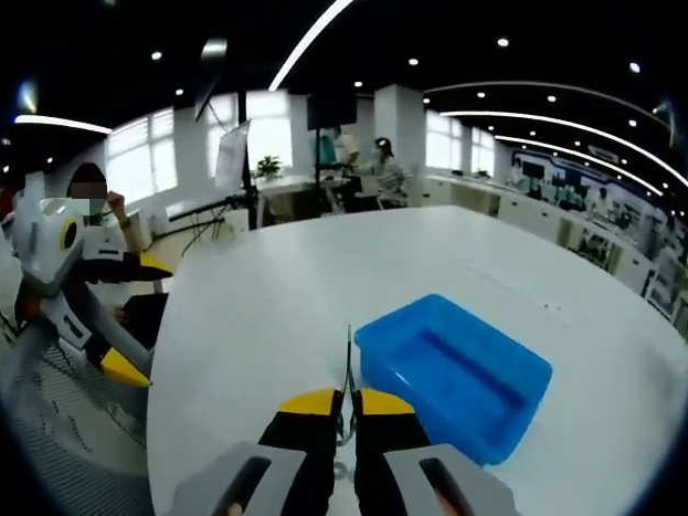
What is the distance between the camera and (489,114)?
11.977 feet

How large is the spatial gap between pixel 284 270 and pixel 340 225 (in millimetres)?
302

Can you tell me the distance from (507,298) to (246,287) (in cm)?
45.3

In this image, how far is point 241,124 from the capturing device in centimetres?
64.7

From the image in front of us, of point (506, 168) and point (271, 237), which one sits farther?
point (506, 168)

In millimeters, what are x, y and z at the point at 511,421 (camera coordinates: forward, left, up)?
(136, -160, -150)

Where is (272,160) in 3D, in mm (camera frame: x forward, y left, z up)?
(2945, 988, 1363)

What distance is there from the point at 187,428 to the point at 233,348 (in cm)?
11.9

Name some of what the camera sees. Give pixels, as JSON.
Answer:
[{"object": "thin metal tweezers", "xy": [348, 375]}]

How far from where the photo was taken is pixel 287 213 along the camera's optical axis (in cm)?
279.2

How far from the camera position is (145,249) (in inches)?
114.55

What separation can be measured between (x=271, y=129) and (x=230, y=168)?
147.72 inches

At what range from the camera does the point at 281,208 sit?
2818 mm

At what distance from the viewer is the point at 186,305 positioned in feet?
1.058

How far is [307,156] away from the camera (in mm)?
4169

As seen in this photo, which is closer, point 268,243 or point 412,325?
point 412,325

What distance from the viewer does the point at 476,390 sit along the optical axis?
0.179 metres
